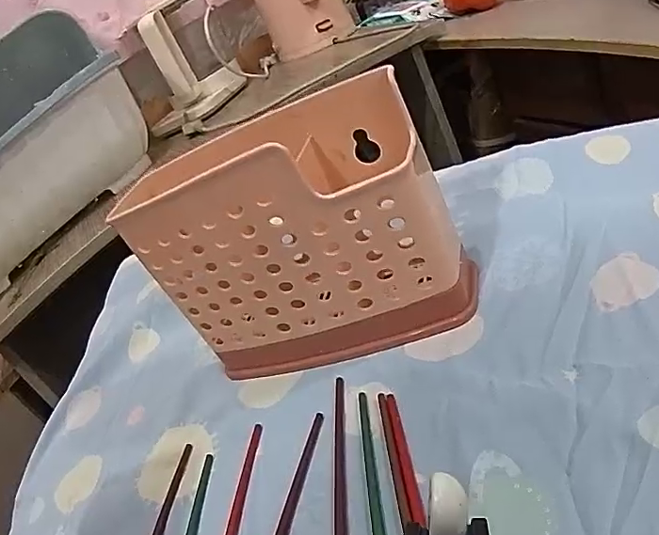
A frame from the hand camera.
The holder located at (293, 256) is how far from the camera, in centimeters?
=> 33.1 centimeters
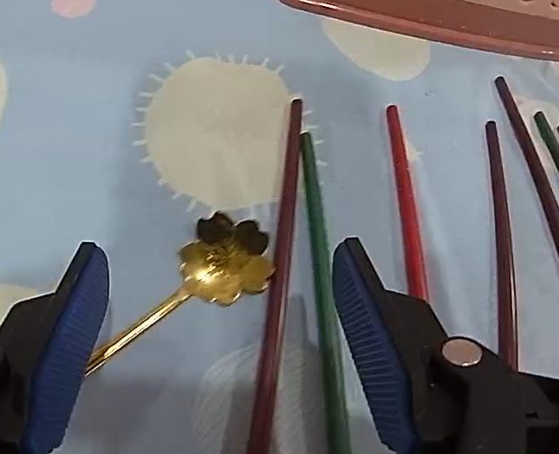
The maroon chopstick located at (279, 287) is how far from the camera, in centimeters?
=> 16.7 centimeters
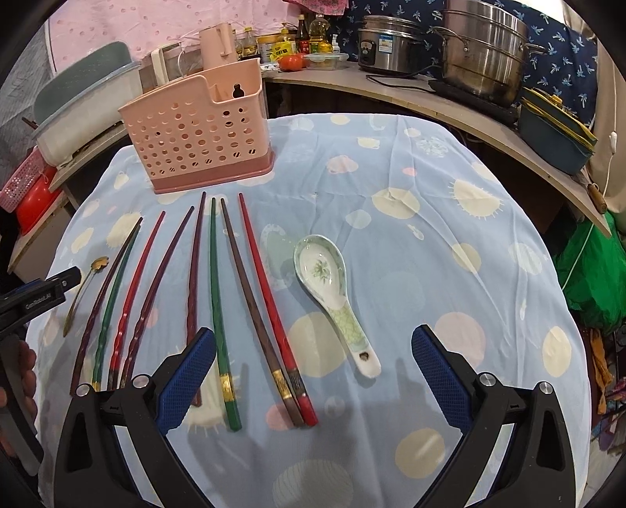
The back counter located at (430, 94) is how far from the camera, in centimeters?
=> 52.2 centimeters
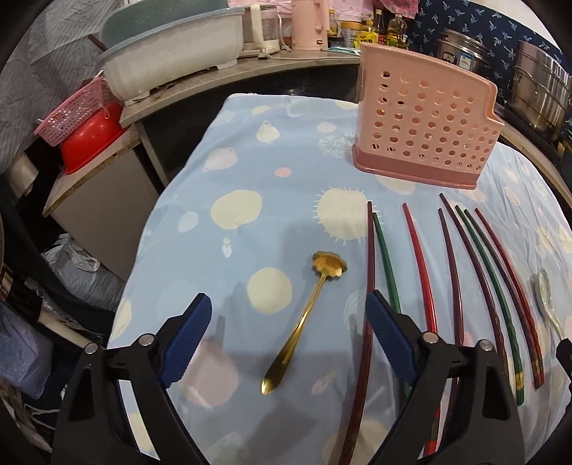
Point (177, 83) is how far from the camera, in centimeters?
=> 42.8 centimeters
